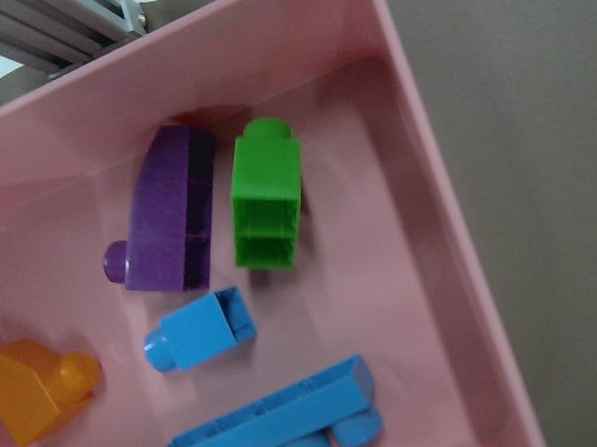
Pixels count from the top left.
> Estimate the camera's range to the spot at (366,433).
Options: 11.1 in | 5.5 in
11.1 in
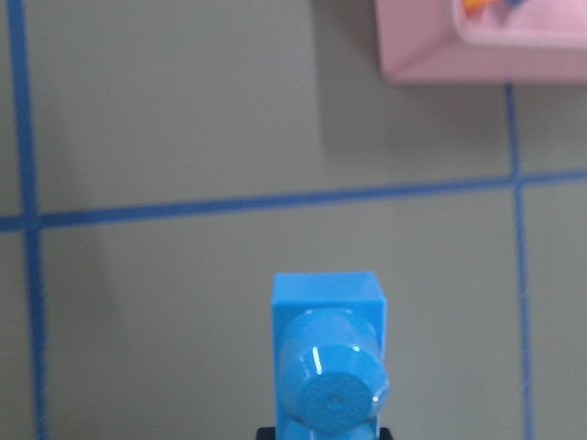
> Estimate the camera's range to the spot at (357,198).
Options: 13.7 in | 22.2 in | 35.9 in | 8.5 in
13.7 in
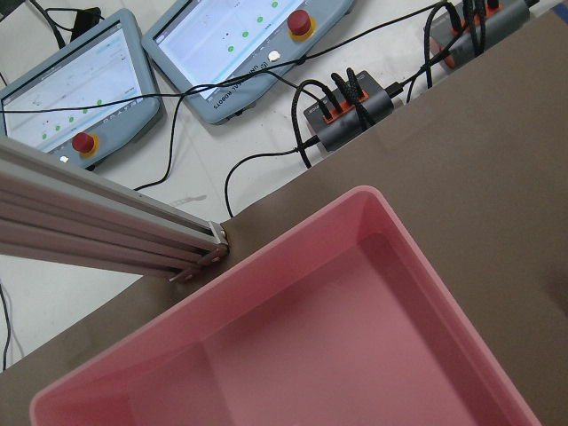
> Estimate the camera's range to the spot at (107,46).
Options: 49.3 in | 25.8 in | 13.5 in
25.8 in
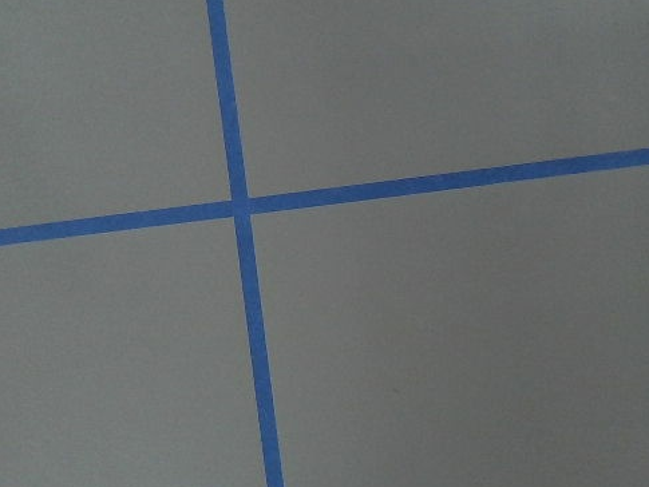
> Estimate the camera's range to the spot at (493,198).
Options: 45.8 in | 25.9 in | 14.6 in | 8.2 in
14.6 in
